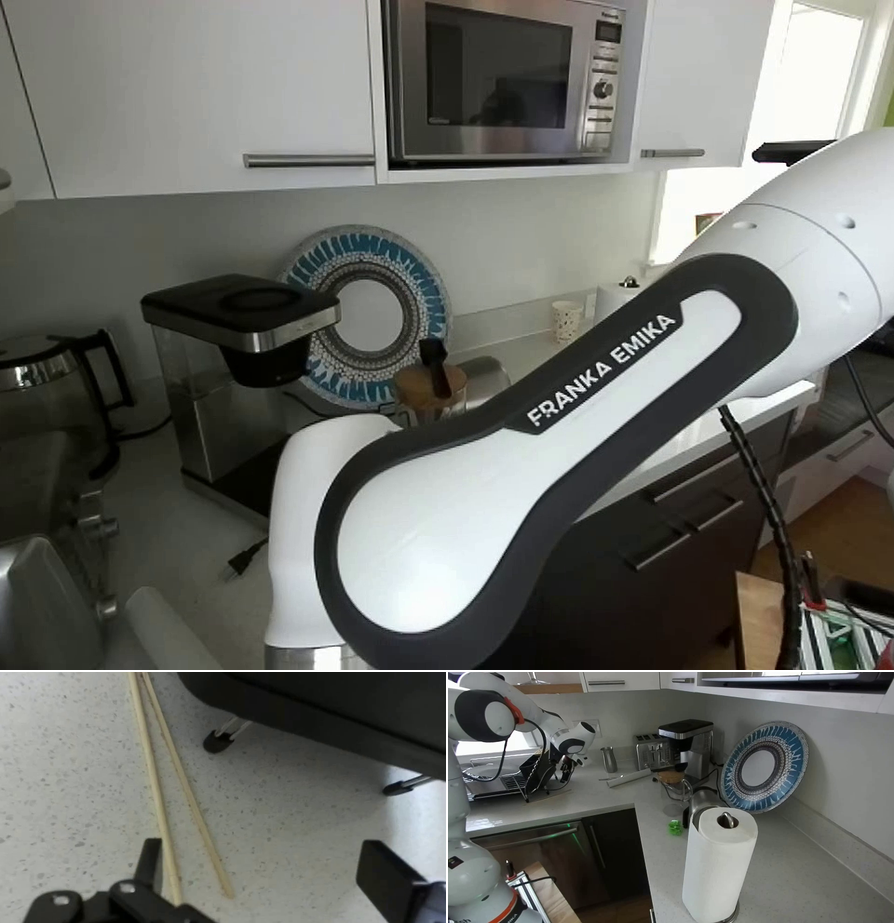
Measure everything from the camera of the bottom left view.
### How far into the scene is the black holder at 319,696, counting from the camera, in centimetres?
Approximately 22.6 cm.

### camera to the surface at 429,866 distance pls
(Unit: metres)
Approximately 0.379 m.

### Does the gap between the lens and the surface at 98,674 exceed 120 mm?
Yep.

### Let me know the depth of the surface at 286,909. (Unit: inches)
Approximately 11.3 in.

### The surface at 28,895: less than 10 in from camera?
Yep.

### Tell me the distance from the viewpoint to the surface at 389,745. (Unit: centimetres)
Approximately 27.3 cm.

